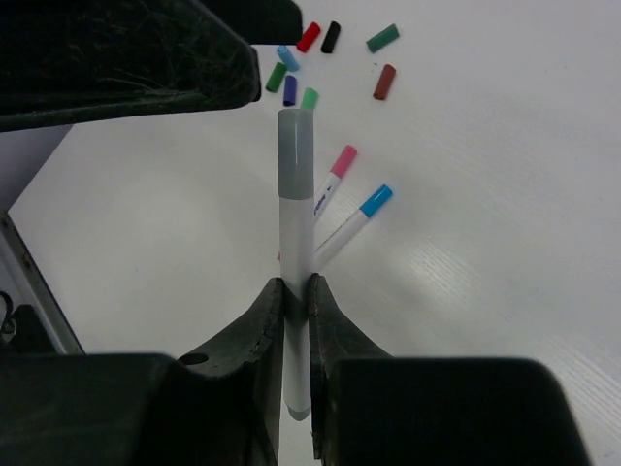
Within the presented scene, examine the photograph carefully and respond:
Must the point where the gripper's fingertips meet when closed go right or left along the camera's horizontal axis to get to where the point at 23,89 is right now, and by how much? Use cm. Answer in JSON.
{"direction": "left", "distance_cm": 5.6}

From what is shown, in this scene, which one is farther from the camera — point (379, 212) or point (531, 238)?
point (379, 212)

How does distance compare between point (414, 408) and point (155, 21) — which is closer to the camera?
point (414, 408)

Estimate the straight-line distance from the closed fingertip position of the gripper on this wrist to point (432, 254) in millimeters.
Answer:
183

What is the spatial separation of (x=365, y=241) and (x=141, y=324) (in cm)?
24.9

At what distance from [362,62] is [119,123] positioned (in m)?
0.317

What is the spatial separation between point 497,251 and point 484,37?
189 millimetres

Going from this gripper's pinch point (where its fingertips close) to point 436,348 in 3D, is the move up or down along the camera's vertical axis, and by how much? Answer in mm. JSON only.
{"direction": "down", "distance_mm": 65}

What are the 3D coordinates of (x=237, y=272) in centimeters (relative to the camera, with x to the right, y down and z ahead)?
(-7.1, 3.5, 36.6)

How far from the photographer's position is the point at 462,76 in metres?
0.328

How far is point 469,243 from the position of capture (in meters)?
0.294

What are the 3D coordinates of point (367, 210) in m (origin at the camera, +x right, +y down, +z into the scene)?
(0.047, -0.022, 0.327)

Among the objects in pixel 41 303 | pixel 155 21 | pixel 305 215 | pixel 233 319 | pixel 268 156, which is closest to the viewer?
pixel 155 21

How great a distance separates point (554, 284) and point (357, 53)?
0.269 meters

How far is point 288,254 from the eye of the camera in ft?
0.449

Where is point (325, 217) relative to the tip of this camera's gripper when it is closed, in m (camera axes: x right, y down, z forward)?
(0.017, -0.035, 0.196)

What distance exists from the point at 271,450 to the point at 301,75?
1.256 feet

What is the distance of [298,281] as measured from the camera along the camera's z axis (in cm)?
13.7

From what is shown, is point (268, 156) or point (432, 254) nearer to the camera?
point (432, 254)

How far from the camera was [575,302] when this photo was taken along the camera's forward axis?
0.259 m

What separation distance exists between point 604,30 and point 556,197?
139 mm

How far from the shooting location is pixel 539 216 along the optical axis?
0.917ft

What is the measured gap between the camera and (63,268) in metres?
0.460

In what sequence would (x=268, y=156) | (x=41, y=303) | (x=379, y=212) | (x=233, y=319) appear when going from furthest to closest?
(x=41, y=303) → (x=268, y=156) → (x=233, y=319) → (x=379, y=212)

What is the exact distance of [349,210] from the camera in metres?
0.338

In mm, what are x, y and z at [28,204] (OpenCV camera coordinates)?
(-387, -43, 518)

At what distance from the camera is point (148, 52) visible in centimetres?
7.6
